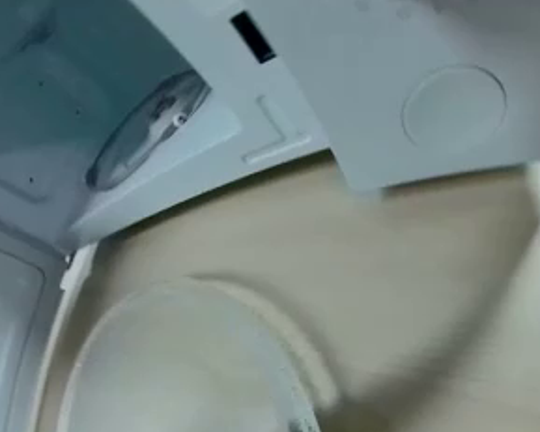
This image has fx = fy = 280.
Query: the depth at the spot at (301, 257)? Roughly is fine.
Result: Approx. 15cm.
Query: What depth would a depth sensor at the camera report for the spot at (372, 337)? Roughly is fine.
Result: Approx. 11cm.
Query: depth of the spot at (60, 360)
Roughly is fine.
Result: Approx. 25cm.
